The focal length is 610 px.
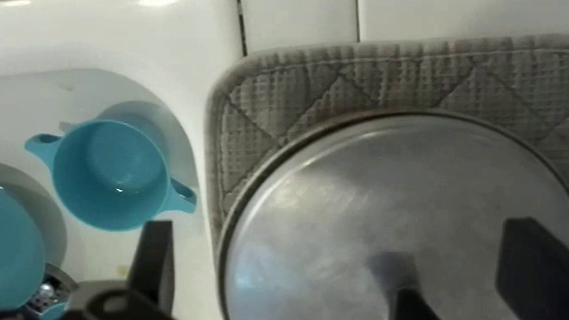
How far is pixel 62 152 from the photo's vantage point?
0.474 metres

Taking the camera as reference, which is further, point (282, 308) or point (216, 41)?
point (216, 41)

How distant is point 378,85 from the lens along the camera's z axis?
309mm

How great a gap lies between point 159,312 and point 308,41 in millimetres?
220

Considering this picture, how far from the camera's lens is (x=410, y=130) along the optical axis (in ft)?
0.817

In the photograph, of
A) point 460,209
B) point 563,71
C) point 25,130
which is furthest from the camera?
point 25,130

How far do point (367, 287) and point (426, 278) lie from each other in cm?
2.5

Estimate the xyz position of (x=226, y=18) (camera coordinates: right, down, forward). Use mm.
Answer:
(-29, -71, 305)

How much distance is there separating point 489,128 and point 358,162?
5.4cm

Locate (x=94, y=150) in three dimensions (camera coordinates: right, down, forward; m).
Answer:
(-0.163, -0.008, 0.509)

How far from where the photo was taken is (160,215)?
517 millimetres

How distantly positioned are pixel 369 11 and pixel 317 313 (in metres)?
0.147

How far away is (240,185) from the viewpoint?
325mm

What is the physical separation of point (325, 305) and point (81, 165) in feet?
1.010

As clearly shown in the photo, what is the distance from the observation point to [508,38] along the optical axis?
30.1 centimetres

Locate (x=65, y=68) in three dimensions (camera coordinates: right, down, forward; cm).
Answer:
(-11.8, -5.0, 32.0)

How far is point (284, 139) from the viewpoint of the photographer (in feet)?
1.048

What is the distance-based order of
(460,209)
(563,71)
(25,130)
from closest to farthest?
(460,209)
(563,71)
(25,130)

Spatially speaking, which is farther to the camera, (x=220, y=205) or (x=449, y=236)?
(x=220, y=205)

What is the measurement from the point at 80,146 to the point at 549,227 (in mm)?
363

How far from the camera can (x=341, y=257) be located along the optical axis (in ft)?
0.858

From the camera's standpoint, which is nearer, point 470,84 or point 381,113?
point 381,113

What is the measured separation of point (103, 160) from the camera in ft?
1.693
